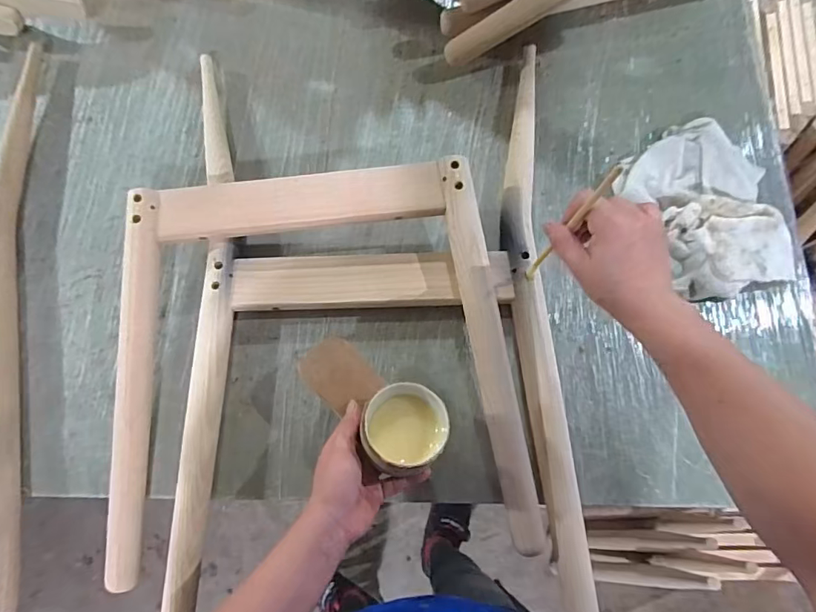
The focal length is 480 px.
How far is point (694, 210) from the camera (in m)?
0.546
